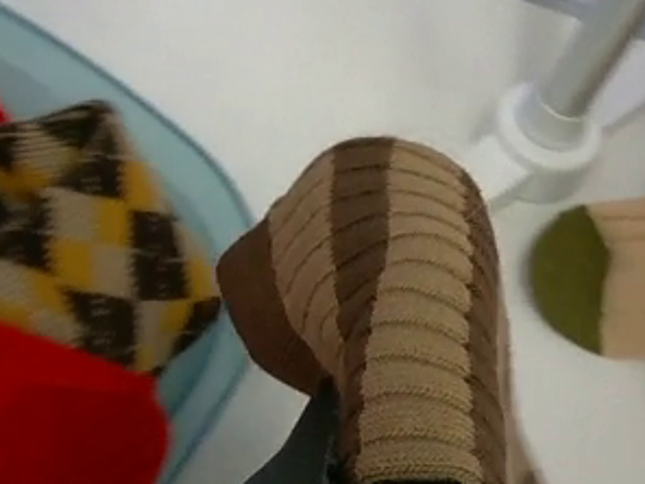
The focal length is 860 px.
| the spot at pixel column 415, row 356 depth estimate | 10.7 cm |
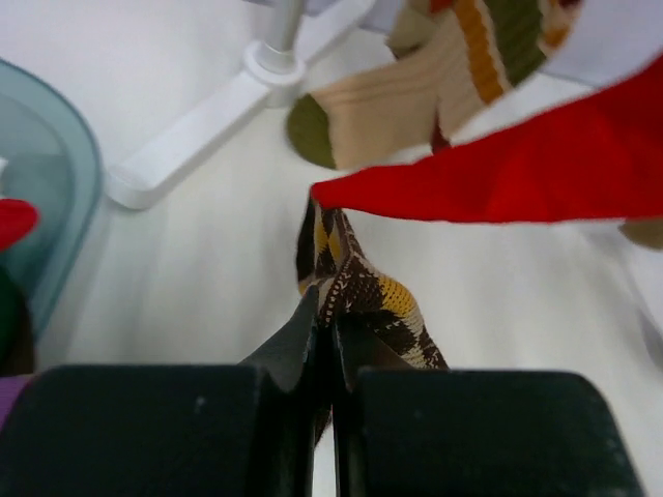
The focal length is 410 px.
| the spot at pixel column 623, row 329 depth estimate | 36.7 cm |
